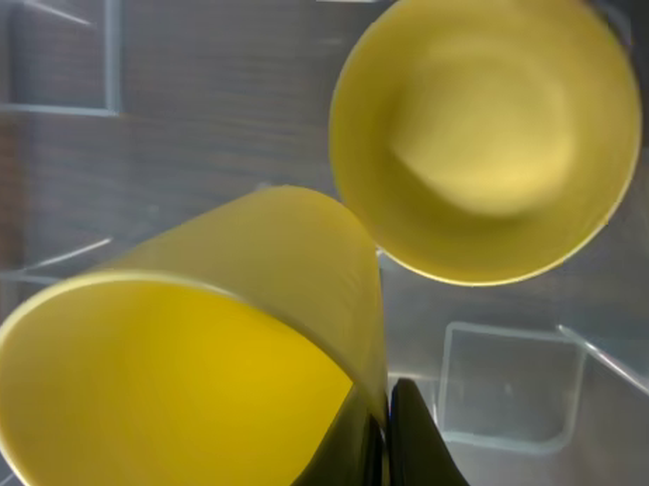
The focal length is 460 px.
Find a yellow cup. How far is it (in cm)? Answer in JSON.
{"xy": [176, 367], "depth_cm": 13.0}
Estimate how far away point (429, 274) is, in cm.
18.5
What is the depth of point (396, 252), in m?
0.191
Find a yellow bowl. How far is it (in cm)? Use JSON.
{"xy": [478, 225], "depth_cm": 22.5}
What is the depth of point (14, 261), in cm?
28.7
